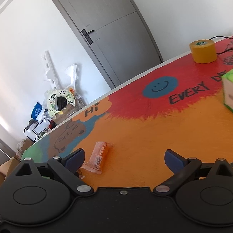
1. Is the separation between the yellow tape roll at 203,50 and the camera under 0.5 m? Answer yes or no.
Yes
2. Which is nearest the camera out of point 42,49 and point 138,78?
point 138,78
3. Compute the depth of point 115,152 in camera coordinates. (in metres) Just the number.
0.237
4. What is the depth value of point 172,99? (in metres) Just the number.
0.259
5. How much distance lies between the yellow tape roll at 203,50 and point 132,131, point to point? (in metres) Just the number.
0.283
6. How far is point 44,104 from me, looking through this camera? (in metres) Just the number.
1.554
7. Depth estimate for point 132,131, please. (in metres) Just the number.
0.255
